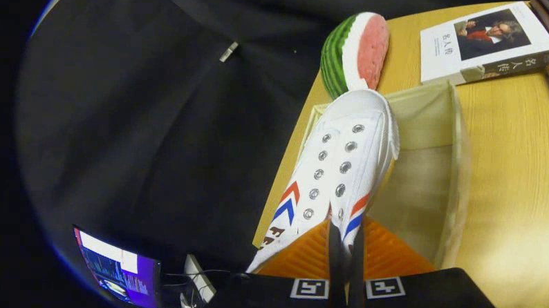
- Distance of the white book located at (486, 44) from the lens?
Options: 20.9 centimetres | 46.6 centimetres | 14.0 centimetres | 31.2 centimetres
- 20.9 centimetres
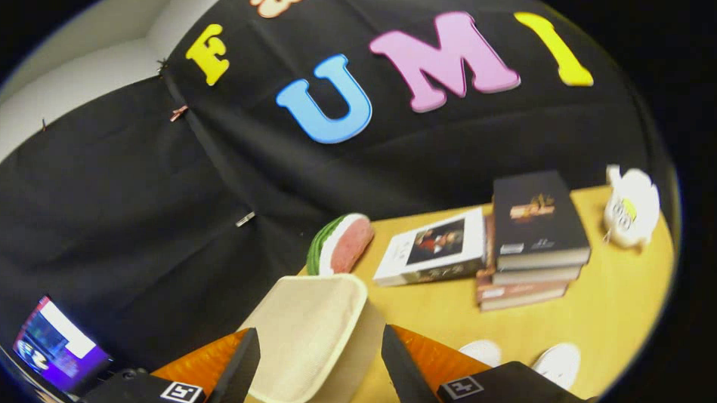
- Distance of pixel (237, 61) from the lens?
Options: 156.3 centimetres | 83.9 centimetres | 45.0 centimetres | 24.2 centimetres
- 83.9 centimetres
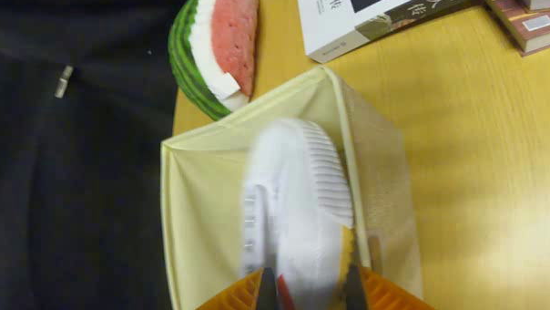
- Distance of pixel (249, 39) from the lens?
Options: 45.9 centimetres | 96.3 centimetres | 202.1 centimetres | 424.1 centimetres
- 45.9 centimetres
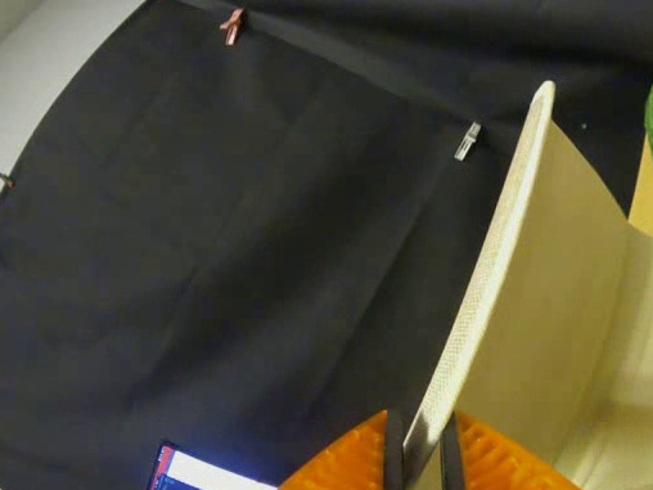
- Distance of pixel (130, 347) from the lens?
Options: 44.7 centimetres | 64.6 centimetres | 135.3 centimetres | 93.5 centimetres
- 93.5 centimetres
